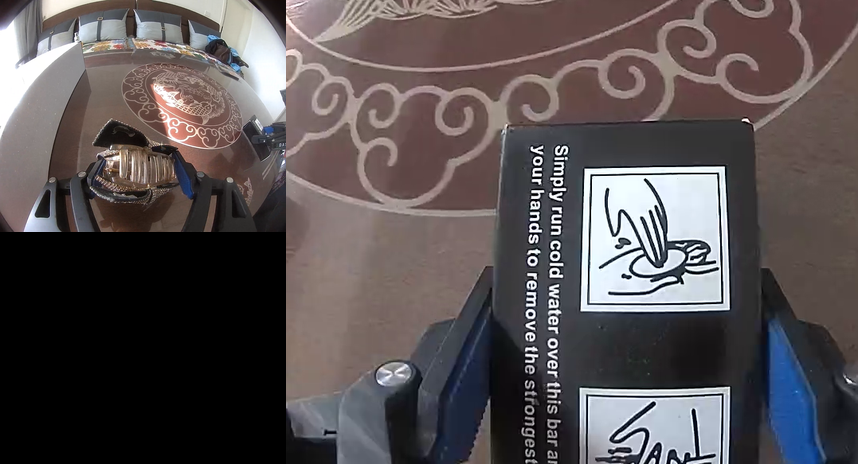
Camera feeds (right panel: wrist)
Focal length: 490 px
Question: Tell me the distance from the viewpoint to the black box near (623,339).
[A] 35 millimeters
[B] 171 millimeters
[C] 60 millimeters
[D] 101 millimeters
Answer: D

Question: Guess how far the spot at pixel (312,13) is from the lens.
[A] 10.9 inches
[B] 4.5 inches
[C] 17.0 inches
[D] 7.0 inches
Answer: D

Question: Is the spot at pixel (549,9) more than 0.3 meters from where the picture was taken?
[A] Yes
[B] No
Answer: B

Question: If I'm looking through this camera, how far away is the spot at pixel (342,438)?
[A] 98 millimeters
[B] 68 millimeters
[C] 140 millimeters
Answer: B

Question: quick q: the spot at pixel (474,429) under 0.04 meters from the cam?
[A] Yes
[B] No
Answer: B

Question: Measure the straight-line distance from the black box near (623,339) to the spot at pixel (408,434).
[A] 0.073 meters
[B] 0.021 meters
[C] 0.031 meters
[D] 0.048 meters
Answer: D

